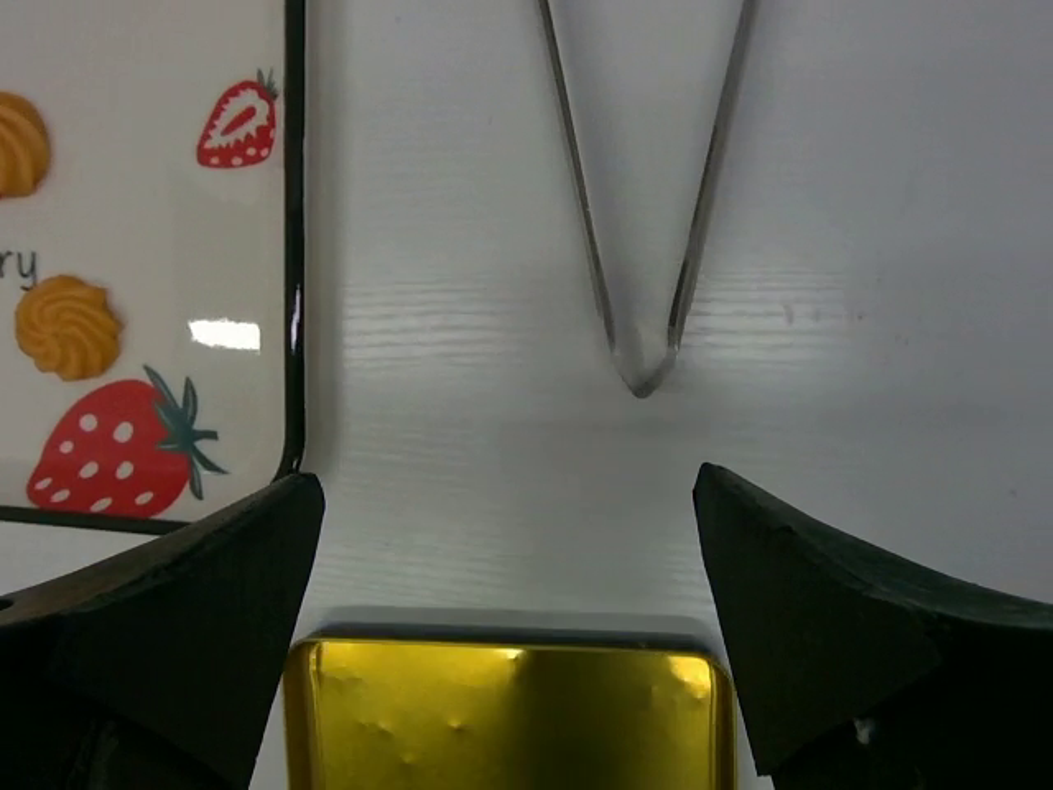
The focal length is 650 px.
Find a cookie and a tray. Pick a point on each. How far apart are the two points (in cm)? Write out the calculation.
Cookie: pixel (68, 329), depth ≈ 26.0 cm
Tray: pixel (152, 218), depth ≈ 25.4 cm
Offset across the image ≈ 5.8 cm
Depth offset = 26.0 - 25.4 = 0.6 cm
Straight-line distance = √(offset across the image² + depth offset²) = √(5.8² + 0.6²) = 5.8 cm
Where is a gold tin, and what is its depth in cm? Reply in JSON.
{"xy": [385, 715], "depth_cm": 26.2}
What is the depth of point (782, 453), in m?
0.231
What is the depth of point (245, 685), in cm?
10.9
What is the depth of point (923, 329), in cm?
22.1
